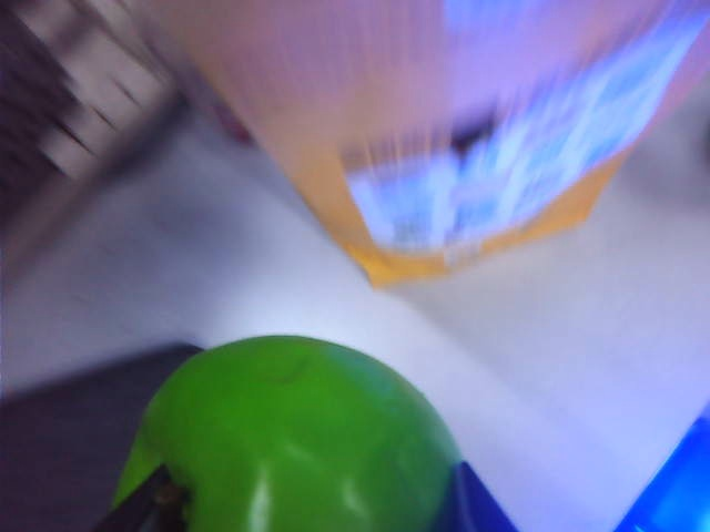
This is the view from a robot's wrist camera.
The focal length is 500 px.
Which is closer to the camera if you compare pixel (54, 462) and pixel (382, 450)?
pixel (382, 450)
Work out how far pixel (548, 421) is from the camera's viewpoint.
roughly 32.2 centimeters
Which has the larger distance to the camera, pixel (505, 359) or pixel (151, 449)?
pixel (505, 359)
